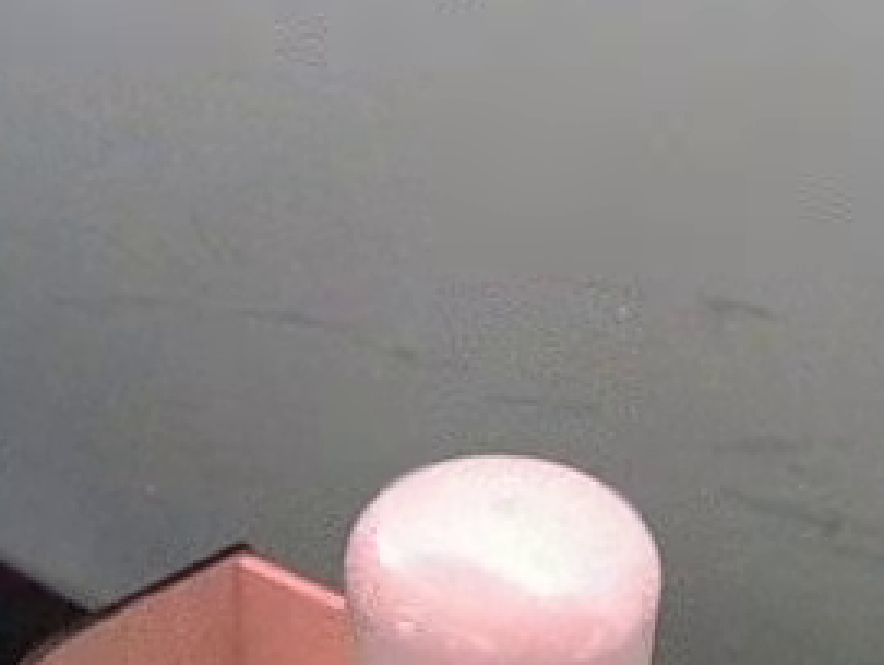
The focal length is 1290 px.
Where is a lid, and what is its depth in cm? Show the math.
Location: (502, 571)
Edge pixels: (355, 632), (653, 632)
Size in pixels = 653 - 355 = 298 px
Real size ≈ 3.0 cm
Depth = focal length · real size / size in pixels = 1290 · 3.0 / 298 = 13.0 cm
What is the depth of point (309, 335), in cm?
49.4
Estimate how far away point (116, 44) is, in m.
0.508
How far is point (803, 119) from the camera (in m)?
0.345
